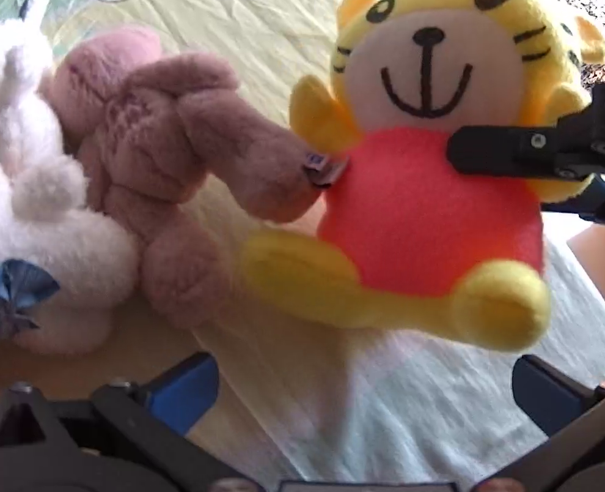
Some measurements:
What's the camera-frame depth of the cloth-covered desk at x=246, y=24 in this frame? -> ~0.266 meters.
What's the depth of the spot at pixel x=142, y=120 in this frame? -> ~0.163 meters.
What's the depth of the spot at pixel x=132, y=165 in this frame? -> ~0.164 meters.
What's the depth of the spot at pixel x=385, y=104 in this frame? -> ~0.146 meters.
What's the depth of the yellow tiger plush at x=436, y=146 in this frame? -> ~0.137 meters.
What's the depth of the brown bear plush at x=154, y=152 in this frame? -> ~0.163 meters.
